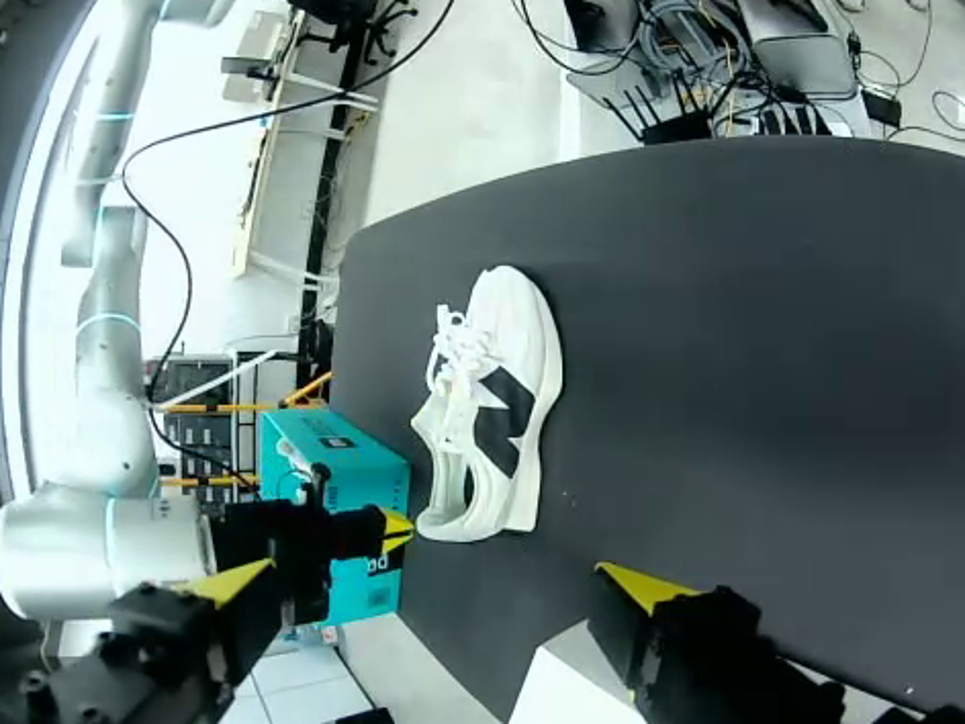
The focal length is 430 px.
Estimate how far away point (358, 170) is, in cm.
275.6
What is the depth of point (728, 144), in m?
0.236
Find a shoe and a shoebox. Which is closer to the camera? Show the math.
Shoe: at (493, 363), depth ~ 40.5 cm
Shoebox: at (371, 475), depth ~ 63.1 cm
Compare the depths: 40.5 < 63.1
Closer to the camera: shoe
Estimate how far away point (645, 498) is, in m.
0.340
